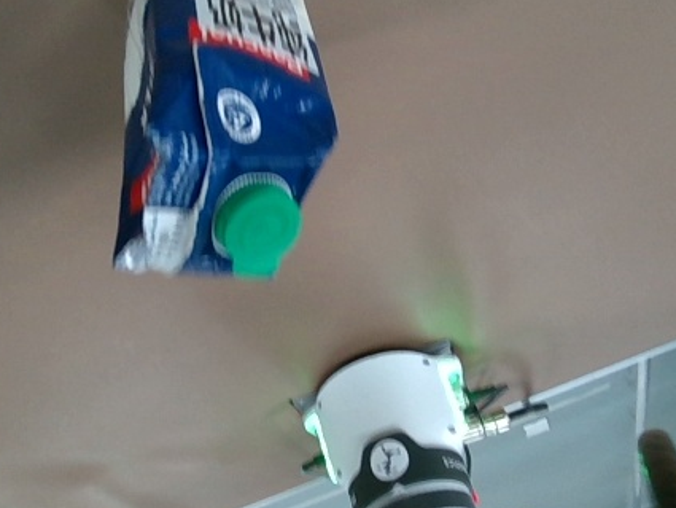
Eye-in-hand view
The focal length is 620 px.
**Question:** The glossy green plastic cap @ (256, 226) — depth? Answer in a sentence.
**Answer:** Relative to the camera, the glossy green plastic cap @ (256, 226) sits at a depth of 223 mm.

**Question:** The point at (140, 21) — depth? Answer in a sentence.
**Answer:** Relative to the camera, the point at (140, 21) sits at a depth of 272 mm.

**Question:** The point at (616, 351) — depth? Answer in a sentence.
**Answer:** Relative to the camera, the point at (616, 351) sits at a depth of 748 mm.

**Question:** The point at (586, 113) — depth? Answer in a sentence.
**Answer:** Relative to the camera, the point at (586, 113) sits at a depth of 479 mm.

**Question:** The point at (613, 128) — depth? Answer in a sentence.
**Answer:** Relative to the camera, the point at (613, 128) sits at a depth of 494 mm.

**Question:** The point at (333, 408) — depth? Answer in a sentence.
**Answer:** Relative to the camera, the point at (333, 408) sits at a depth of 634 mm.

